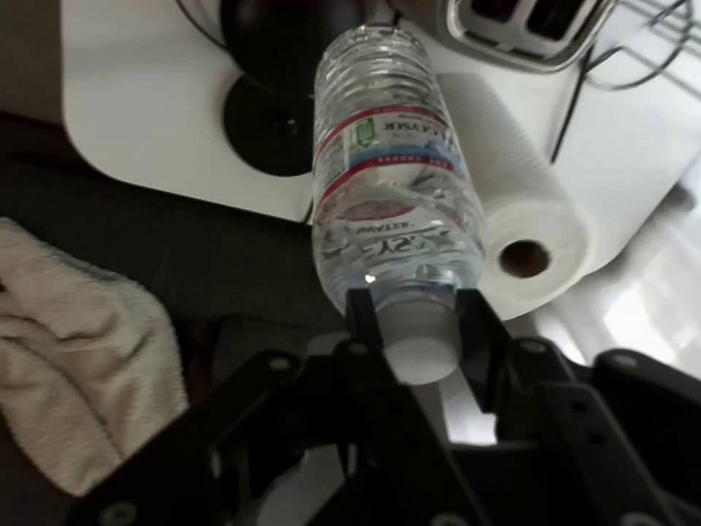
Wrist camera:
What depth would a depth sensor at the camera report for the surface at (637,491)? around 0.077 m
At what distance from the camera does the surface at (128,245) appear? around 1.128 m
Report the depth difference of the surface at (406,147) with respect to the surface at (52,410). around -1.032 m
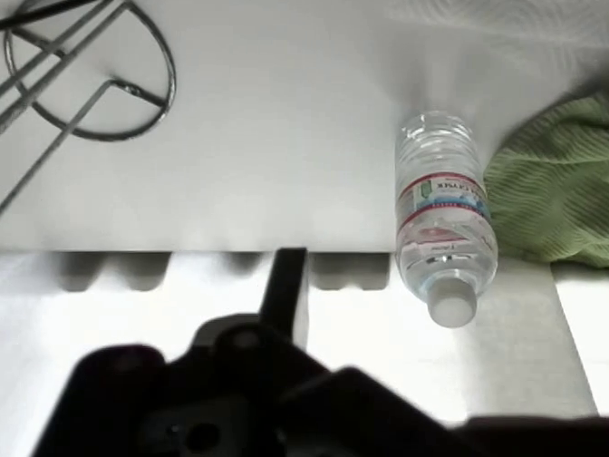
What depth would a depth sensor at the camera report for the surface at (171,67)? around 0.502 m
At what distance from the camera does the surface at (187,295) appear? around 0.572 m
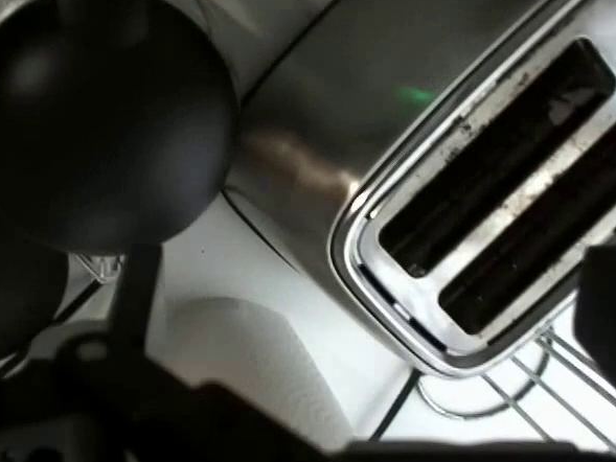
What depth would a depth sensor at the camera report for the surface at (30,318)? around 0.504 m
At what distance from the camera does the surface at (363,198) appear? around 0.363 m
